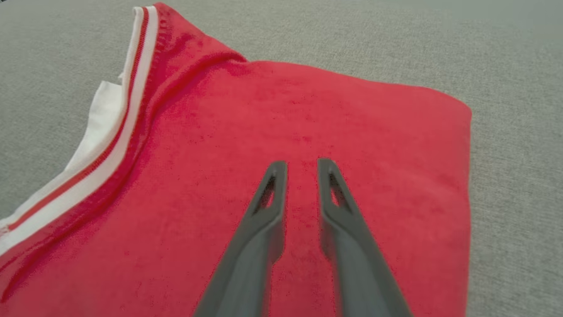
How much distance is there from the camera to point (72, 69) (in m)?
0.29

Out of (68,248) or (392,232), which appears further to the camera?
(68,248)

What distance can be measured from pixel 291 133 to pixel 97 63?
230 millimetres

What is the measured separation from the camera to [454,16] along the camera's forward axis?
0.30 m

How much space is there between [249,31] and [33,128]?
198mm

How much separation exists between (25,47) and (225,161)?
13.24 inches

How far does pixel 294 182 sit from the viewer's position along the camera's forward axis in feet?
0.47

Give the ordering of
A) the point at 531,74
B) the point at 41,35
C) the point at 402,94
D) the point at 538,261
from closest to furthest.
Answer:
the point at 538,261 < the point at 402,94 < the point at 531,74 < the point at 41,35

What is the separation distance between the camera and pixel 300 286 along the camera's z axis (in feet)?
0.40

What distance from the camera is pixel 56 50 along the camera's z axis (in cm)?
31.7

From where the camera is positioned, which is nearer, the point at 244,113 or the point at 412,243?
the point at 412,243

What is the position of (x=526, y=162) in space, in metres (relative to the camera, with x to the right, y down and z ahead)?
(0.140, 0.002, 0.173)

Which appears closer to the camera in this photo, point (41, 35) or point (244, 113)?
point (244, 113)

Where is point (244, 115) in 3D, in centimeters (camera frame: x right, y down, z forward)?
(-2.0, -2.4, 17.1)

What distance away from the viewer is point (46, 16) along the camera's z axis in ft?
1.28

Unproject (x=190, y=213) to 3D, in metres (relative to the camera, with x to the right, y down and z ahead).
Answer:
(-0.042, 0.025, 0.144)

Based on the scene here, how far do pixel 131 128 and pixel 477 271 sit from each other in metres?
0.18

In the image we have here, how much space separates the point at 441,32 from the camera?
0.905 ft

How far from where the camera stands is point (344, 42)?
10.58 inches

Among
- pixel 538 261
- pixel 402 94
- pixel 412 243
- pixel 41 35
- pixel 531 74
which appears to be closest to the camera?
pixel 412 243

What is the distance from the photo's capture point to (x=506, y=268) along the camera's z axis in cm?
14.1

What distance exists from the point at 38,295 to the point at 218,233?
83 millimetres

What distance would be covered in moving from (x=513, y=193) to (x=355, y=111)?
0.10m
